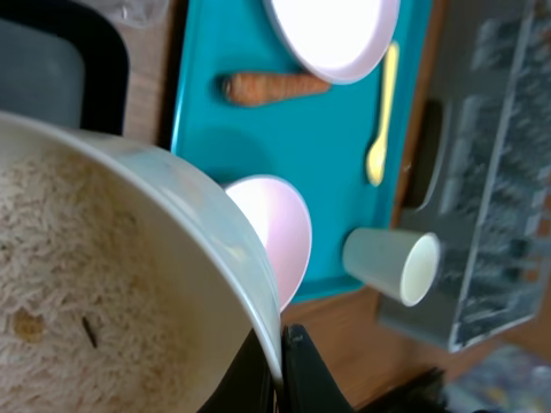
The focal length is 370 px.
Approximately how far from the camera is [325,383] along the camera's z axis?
63 millimetres

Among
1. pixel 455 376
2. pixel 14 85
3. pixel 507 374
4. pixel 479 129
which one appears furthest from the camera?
pixel 507 374

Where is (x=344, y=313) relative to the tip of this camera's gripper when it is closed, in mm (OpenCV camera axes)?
(86, 98, 362)

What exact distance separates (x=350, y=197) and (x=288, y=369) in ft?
1.178

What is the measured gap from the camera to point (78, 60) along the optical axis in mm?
217

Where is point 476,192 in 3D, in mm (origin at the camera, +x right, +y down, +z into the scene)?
(247, -18, 454)

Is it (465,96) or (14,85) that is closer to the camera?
(14,85)

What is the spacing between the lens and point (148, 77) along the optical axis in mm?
247

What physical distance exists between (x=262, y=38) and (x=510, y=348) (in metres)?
1.064

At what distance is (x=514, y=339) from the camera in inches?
37.87

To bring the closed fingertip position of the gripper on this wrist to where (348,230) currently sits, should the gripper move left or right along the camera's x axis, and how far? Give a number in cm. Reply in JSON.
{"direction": "right", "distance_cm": 8.3}

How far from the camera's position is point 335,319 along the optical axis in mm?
446

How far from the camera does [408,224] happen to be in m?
0.504

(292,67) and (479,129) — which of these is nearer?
(292,67)

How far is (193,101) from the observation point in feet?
0.882

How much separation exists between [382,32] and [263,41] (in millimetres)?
150

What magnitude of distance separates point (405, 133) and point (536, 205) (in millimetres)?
484

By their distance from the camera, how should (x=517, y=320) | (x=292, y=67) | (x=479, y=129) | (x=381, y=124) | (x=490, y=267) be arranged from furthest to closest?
(x=490, y=267)
(x=517, y=320)
(x=479, y=129)
(x=381, y=124)
(x=292, y=67)

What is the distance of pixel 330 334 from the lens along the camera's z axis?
1.458 ft

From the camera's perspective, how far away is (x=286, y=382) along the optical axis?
0.069 metres

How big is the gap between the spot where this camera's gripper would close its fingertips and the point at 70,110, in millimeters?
194

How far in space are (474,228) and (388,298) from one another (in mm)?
147

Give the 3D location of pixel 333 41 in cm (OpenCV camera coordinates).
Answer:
(5.4, -15.4, 34.8)

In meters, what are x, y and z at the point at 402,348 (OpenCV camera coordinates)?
(0.201, 0.224, 0.585)

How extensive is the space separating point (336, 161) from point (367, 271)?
0.400ft

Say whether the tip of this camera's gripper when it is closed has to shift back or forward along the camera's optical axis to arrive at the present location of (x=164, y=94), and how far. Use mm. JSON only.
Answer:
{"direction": "forward", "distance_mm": 162}
